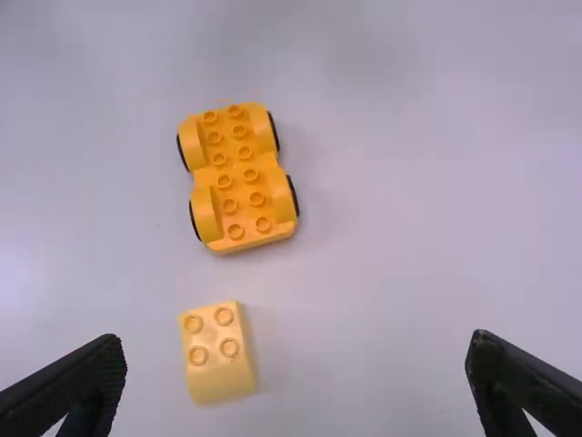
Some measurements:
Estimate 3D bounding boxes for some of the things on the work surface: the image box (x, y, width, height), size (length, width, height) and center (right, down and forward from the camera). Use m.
1. yellow toy block: [178, 300, 78, 105]; [0.046, 0.033, 0.023]; [-0.037, 0.070, 0.186] m
2. yellow toy block: [177, 103, 122, 149]; [0.092, 0.057, 0.033]; [-0.033, -0.025, 0.218] m

